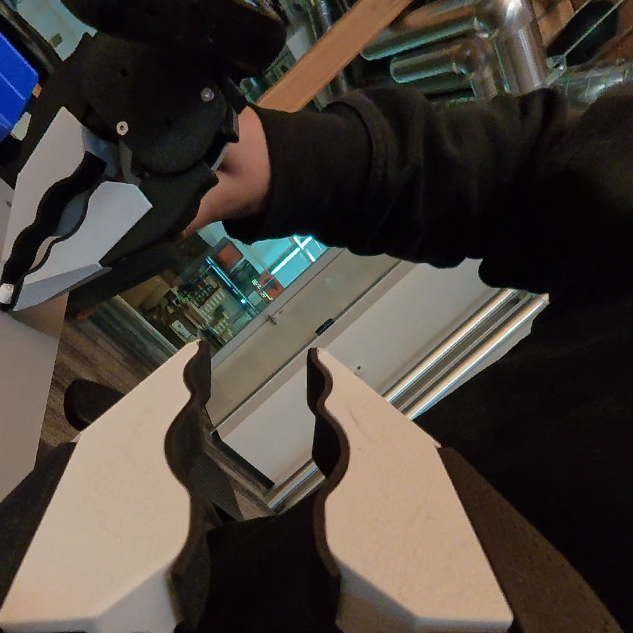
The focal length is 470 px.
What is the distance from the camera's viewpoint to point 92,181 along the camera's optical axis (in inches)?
9.65

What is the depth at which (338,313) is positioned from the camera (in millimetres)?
3667

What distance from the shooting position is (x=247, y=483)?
10.607 feet

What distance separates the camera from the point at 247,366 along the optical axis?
151.69 inches

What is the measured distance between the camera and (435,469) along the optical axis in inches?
3.44

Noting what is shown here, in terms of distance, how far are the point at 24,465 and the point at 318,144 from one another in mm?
251

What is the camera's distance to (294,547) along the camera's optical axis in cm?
22.7

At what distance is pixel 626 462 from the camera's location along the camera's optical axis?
0.712ft

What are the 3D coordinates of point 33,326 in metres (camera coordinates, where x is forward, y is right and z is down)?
(0.264, -0.170, 0.009)

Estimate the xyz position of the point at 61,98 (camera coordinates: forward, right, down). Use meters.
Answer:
(0.231, -0.123, -0.099)

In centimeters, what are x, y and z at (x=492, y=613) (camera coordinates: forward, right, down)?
(6.1, 2.4, 4.1)

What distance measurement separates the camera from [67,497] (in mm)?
73

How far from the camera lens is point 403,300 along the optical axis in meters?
3.308
